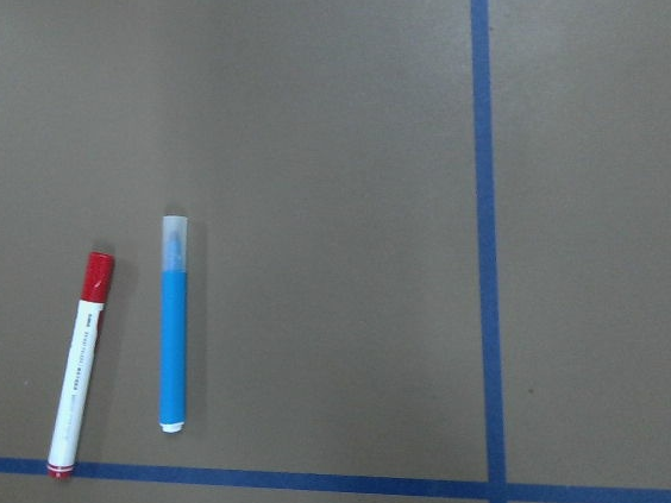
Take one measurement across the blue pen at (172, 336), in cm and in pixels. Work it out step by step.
Real size ≈ 13.3 cm
Edges: (172, 432), (174, 215)
Size in the image = √((174 − 172)² + (432 − 215)²) = 217 px
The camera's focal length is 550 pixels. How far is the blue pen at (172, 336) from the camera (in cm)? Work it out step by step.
Depth = focal length × real size / size in the image = 550 × 13.3 / 217 = 33.7 cm
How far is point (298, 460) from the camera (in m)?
0.332
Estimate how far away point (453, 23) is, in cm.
33.5
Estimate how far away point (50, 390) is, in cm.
36.3
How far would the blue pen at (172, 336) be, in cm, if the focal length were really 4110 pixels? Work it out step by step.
Depth = focal length × real size / size in the image = 4110 × 13.3 / 217 = 251.9 cm
